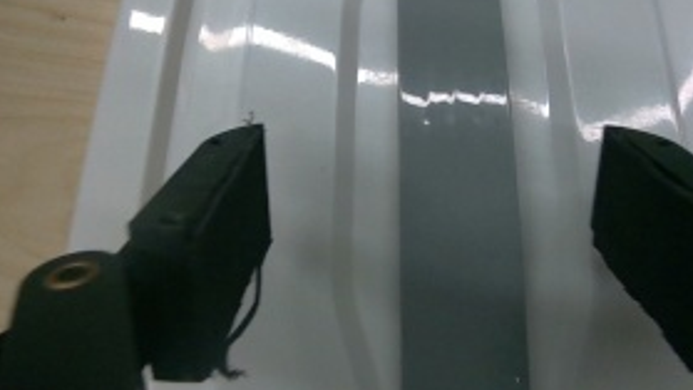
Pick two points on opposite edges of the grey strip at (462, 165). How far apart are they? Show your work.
Actual size ≈ 2.7 cm
Endpoints: (400, 167), (512, 164)
Size in the image = √((512 - 400)² + (167 - 164)²) = 112 px
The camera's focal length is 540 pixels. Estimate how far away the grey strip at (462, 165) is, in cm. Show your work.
Distance = focal length · actual size / size in the image = 540 · 2.7 / 112 = 13.0 cm
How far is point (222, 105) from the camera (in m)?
0.142
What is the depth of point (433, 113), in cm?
13.6
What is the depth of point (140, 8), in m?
0.154
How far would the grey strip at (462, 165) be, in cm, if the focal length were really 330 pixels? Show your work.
Distance = focal length · actual size / size in the image = 330 · 2.7 / 112 = 8.0 cm
